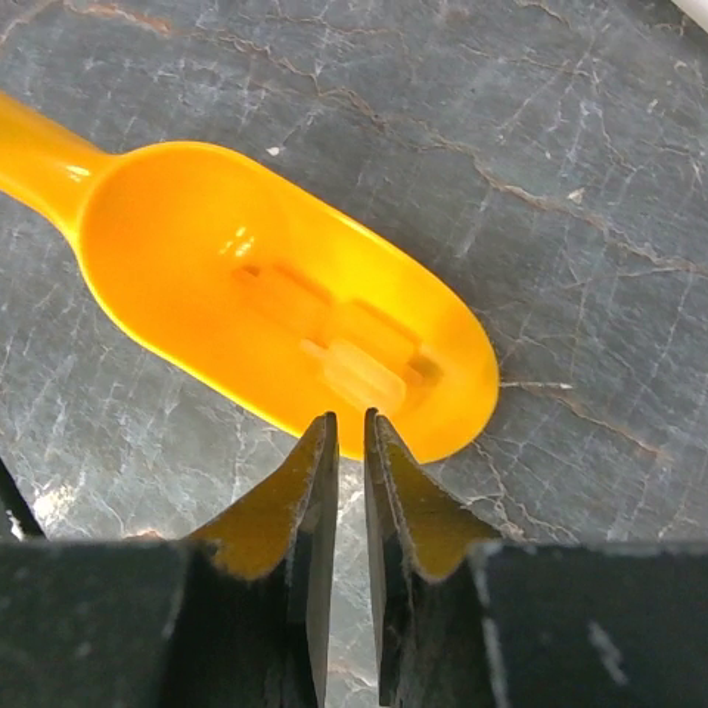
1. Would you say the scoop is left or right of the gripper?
Left, no doubt.
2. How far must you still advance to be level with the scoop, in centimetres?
Roughly 5.8 cm.
